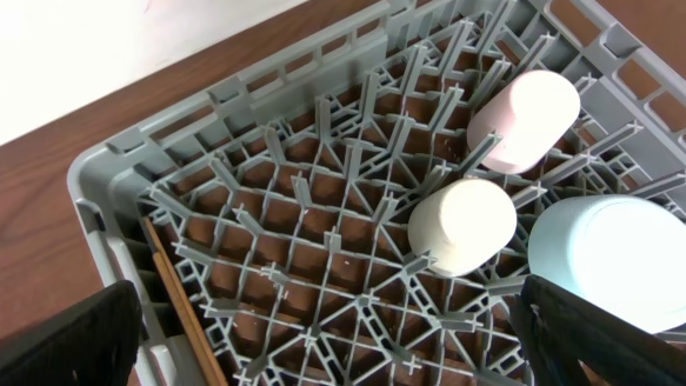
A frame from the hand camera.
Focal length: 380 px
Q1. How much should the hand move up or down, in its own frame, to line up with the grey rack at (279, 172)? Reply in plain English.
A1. It's 9.5 cm down.

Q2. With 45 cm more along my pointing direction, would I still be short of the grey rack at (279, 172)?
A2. Nope

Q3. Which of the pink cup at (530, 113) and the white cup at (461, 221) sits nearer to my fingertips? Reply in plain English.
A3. Go with the white cup.

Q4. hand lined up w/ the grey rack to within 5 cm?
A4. Nope

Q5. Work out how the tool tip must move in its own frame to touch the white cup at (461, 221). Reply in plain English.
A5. Shift 10.2 cm right, 7.7 cm down and 16.8 cm forward.

